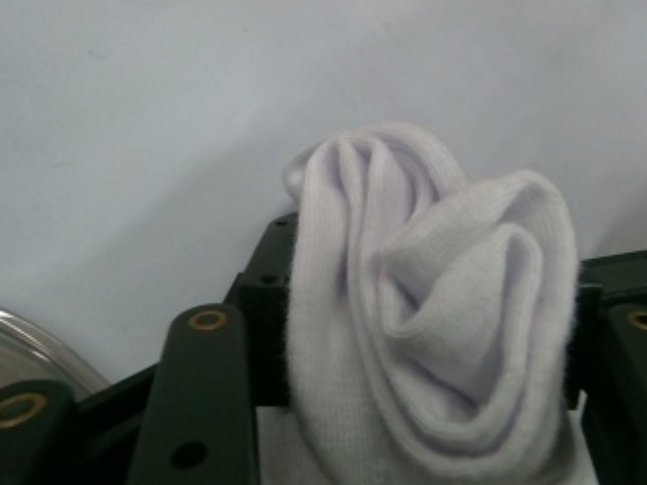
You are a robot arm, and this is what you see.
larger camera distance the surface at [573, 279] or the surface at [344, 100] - The surface at [344, 100].
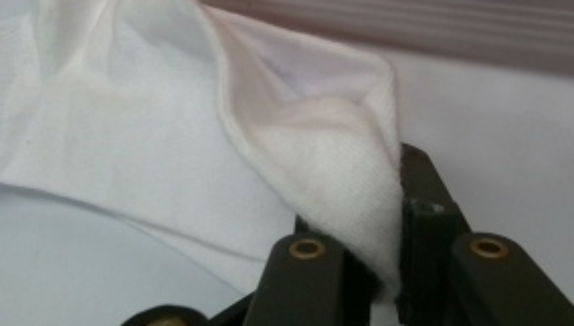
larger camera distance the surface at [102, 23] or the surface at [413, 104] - The surface at [102, 23].
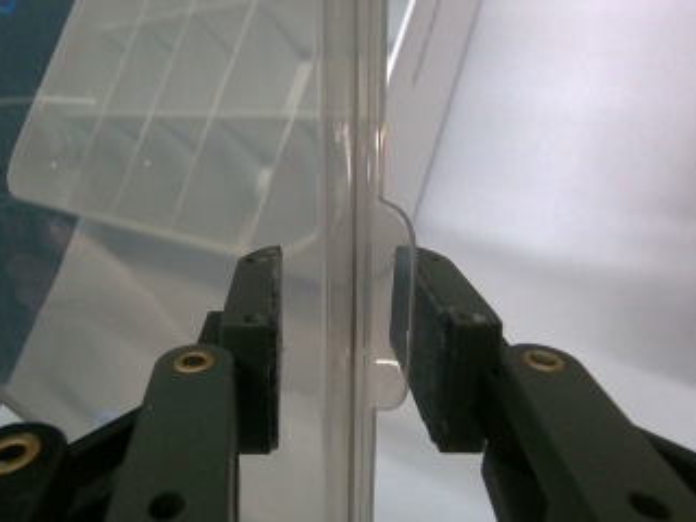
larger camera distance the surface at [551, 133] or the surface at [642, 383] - The surface at [551, 133].
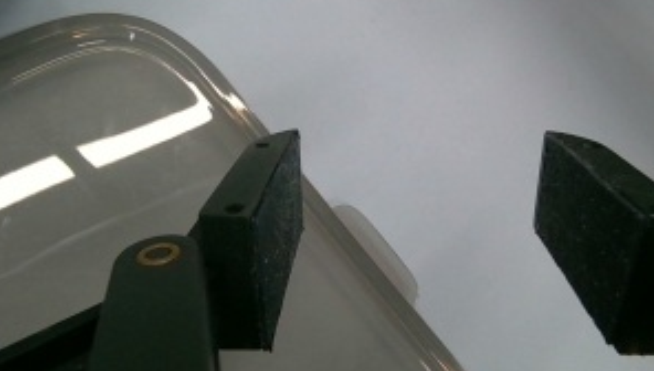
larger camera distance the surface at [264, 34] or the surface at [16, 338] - The surface at [264, 34].
